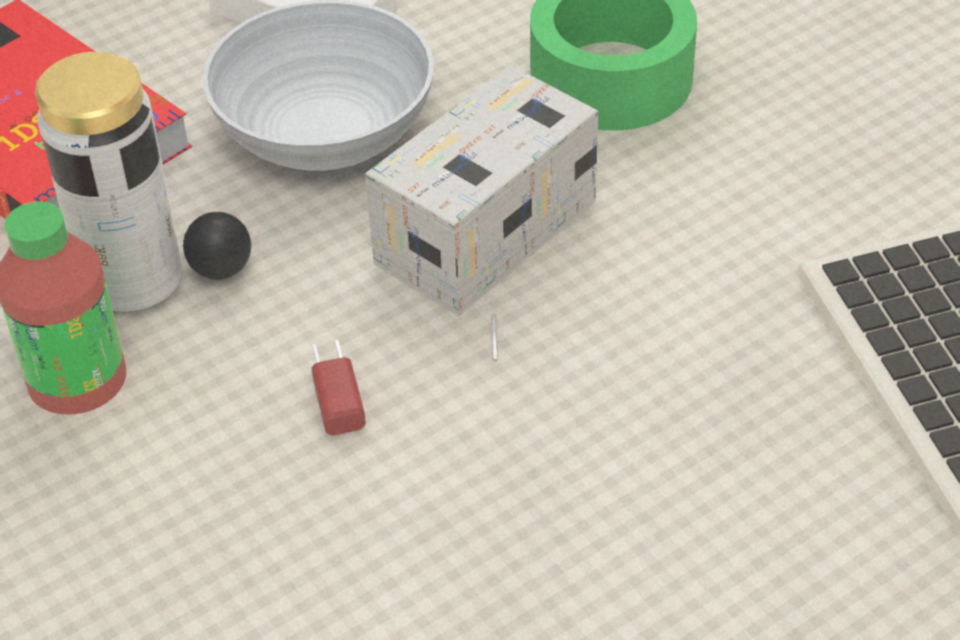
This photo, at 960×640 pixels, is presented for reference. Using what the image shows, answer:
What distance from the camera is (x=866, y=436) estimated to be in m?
0.985

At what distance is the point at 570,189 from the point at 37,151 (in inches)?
12.87

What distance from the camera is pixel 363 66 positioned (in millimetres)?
1191

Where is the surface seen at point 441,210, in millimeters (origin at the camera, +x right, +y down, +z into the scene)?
(-21, -60, 1009)

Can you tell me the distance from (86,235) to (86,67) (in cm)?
9.5

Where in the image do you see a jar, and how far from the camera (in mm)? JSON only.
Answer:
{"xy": [110, 174], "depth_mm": 982}

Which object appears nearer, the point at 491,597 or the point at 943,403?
the point at 491,597

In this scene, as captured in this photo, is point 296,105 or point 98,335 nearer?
point 98,335

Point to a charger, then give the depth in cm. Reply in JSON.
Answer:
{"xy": [338, 394], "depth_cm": 99.1}

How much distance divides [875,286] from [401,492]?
0.296 m

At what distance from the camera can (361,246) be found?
1.097 m

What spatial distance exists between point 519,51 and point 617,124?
10.3 centimetres

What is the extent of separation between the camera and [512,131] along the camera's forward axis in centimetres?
105.4

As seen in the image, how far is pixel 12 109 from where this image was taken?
1151 mm

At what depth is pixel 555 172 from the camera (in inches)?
41.79

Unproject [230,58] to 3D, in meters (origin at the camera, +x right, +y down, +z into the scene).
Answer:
(-0.158, -0.166, 1.165)

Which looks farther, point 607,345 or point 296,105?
point 296,105

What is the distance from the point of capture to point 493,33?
1237 mm

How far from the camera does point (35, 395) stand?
39.73 inches
